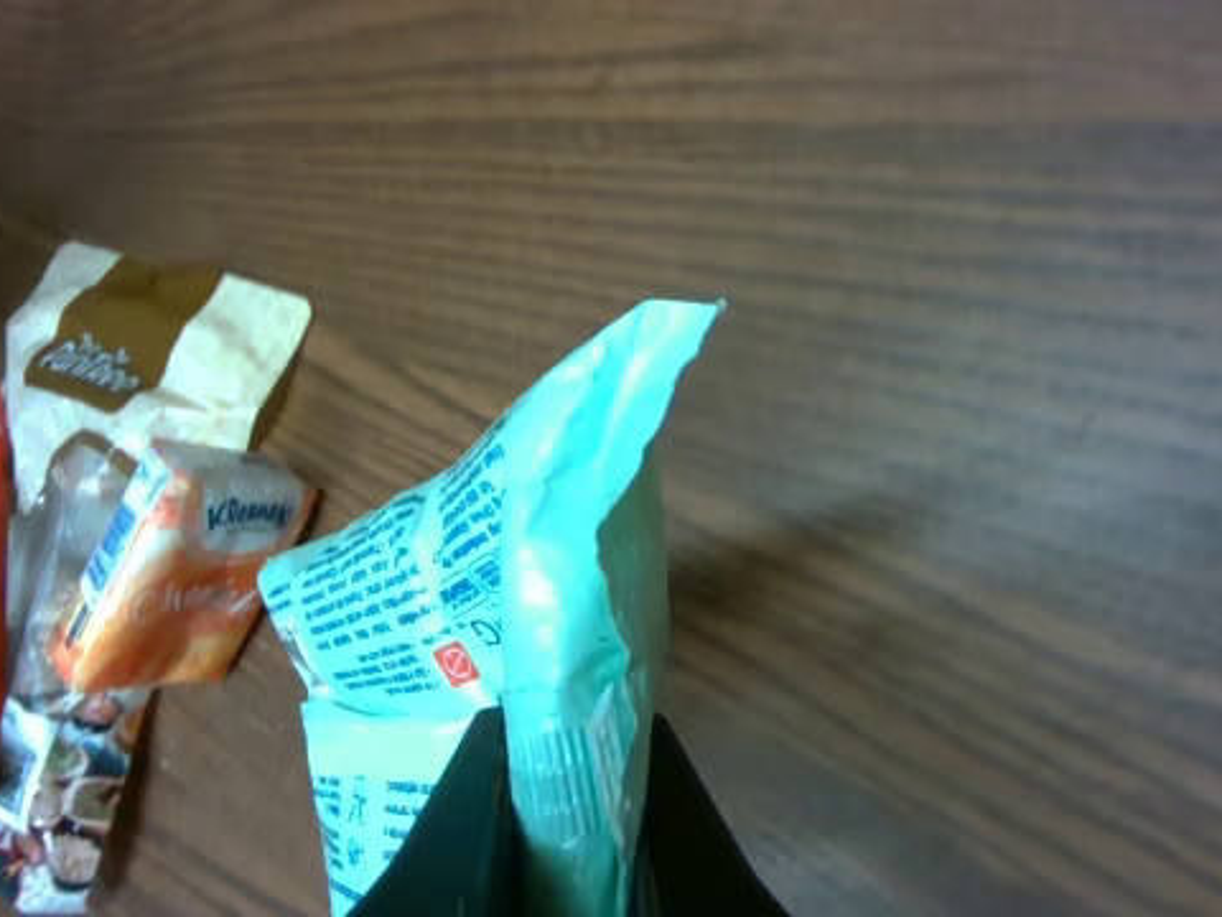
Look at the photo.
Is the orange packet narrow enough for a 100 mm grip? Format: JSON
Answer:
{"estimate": true}
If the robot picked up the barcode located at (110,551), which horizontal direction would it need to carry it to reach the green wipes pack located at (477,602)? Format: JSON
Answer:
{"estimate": "right"}
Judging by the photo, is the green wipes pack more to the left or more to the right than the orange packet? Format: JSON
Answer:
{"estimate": "right"}
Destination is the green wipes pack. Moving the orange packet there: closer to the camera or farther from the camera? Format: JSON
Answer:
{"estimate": "closer"}
